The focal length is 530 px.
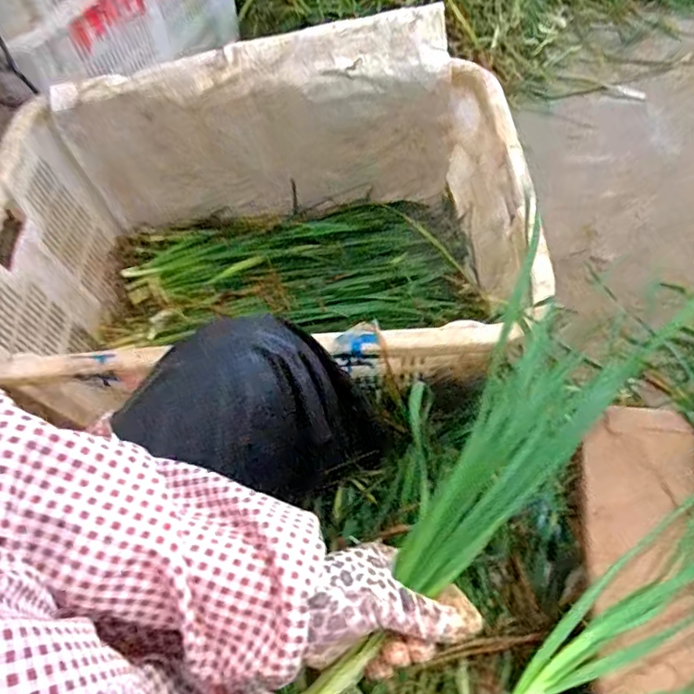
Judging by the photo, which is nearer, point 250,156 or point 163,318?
point 163,318

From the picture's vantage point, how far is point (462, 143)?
2.754 feet

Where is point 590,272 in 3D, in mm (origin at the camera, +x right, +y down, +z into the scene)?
(463, -140, 1009)

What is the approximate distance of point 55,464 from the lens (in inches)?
12.05

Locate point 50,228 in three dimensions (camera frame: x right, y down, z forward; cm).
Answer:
(-43.2, -17.1, 80.8)

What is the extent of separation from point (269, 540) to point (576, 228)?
95.3 cm

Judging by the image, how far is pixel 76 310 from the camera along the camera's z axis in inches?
33.26

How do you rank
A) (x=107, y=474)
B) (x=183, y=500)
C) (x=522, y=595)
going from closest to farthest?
(x=107, y=474)
(x=183, y=500)
(x=522, y=595)

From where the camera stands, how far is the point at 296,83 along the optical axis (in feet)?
2.575

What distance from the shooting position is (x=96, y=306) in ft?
2.887

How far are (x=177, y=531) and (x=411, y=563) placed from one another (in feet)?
0.494

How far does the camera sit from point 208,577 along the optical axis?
312 millimetres

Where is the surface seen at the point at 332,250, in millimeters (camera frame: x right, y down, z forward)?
(-23, -156, 890)

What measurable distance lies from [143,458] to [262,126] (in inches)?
25.33

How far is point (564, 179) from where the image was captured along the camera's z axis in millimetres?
1108

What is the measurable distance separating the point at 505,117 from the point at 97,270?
666 millimetres

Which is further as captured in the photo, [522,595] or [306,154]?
[306,154]

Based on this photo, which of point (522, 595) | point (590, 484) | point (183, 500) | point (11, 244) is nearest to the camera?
point (183, 500)

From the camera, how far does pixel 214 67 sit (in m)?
0.763

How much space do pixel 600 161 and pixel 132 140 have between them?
91.6 centimetres

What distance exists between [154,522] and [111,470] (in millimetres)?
41

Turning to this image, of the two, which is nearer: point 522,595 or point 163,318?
point 522,595

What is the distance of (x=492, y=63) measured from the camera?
1.261m
